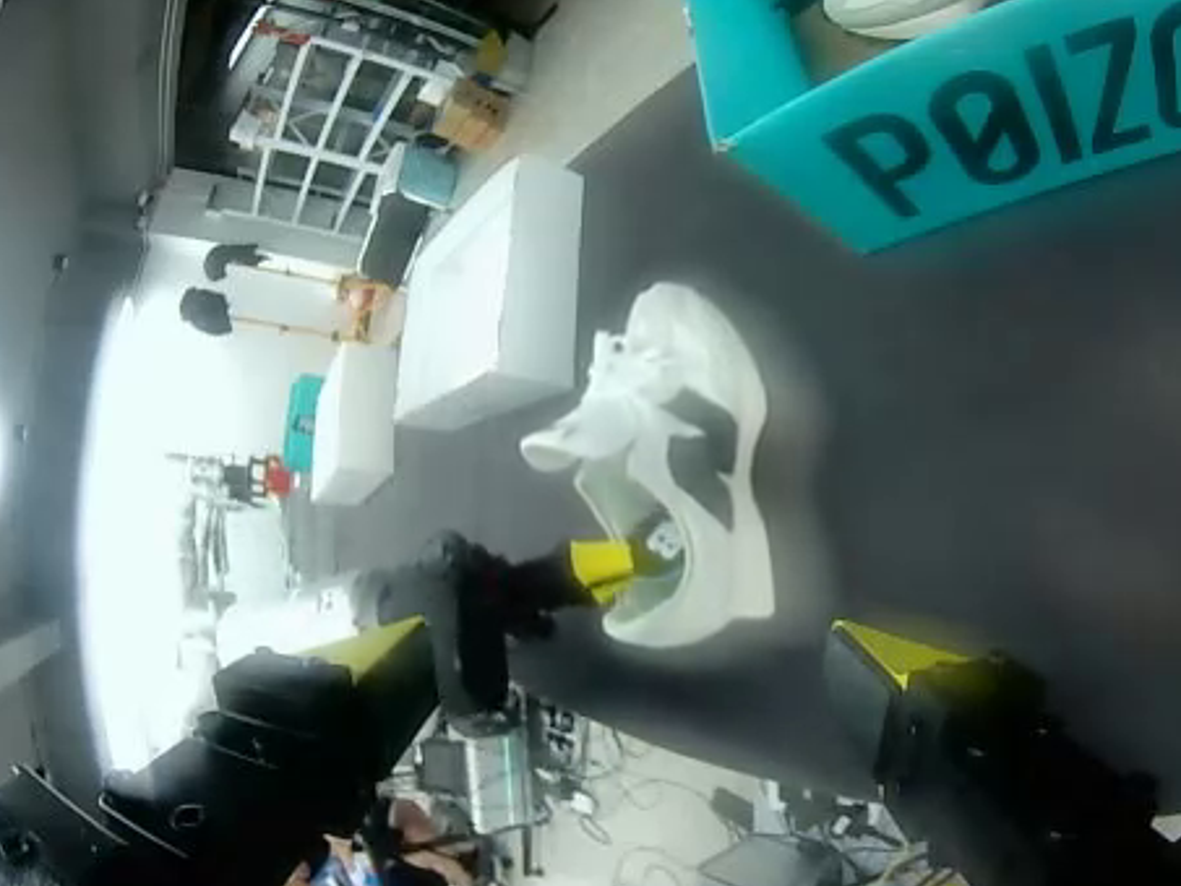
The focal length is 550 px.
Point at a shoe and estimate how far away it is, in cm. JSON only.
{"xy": [658, 444], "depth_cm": 37.5}
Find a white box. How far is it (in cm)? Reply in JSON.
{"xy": [494, 282], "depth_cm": 59.1}
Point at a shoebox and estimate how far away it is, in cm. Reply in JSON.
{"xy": [963, 97], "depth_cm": 19.6}
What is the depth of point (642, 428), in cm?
37.6
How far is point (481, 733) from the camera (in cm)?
177.1
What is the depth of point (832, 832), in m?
0.846
